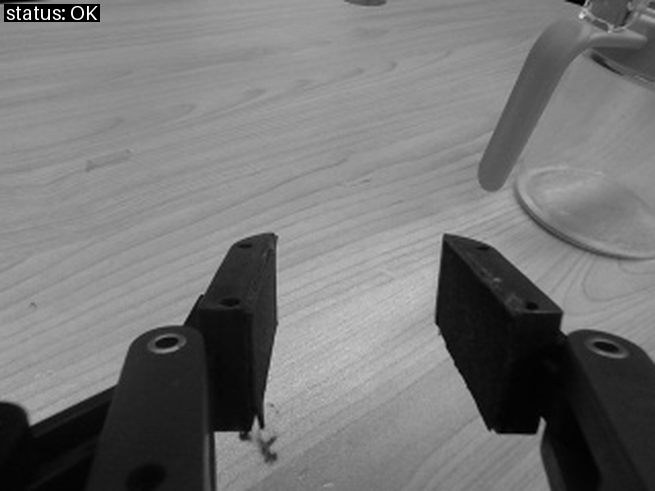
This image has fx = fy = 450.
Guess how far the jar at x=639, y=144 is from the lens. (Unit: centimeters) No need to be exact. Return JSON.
{"estimate_cm": 17}

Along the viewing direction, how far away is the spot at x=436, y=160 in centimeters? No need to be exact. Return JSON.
{"estimate_cm": 25}

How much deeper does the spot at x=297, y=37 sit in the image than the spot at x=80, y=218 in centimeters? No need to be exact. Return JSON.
{"estimate_cm": 18}

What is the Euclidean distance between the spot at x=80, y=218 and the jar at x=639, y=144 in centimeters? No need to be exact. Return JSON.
{"estimate_cm": 23}

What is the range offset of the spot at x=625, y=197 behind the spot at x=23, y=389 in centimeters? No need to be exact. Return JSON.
{"estimate_cm": 5}

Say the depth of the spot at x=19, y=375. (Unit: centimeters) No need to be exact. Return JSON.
{"estimate_cm": 13}

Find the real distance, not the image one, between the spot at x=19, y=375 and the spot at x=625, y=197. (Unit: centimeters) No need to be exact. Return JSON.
{"estimate_cm": 23}

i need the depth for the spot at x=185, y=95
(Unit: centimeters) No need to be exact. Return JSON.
{"estimate_cm": 28}

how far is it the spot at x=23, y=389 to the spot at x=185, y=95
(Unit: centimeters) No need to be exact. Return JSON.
{"estimate_cm": 20}

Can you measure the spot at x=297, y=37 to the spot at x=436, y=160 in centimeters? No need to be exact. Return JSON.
{"estimate_cm": 20}

